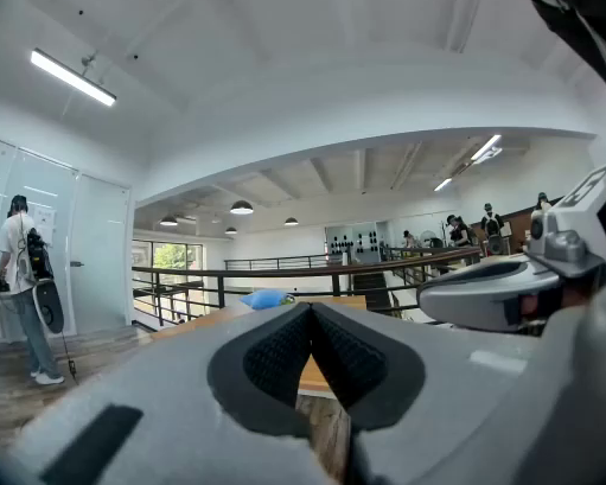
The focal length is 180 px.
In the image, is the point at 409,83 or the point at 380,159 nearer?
the point at 409,83

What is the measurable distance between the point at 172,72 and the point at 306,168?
13.906 feet

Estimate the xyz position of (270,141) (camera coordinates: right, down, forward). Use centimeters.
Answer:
(-36.8, -111.2, 178.2)

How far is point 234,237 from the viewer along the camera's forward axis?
820.2 cm

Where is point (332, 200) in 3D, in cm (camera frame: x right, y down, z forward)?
(115.9, -161.2, 678.3)

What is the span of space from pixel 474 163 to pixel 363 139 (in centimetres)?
430.0

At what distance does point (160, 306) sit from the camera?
238.3cm

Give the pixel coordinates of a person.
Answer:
(25, 270)

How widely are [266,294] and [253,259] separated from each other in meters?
7.145

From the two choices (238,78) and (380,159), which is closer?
(238,78)

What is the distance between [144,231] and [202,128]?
180.93 inches

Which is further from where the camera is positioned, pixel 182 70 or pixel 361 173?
pixel 361 173

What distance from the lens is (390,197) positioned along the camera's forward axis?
6.080m

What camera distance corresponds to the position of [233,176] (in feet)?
6.903

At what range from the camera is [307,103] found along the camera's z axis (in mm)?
1684

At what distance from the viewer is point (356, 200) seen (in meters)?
6.509

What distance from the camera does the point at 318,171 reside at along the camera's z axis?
5.311m

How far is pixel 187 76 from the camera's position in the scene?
1762 millimetres
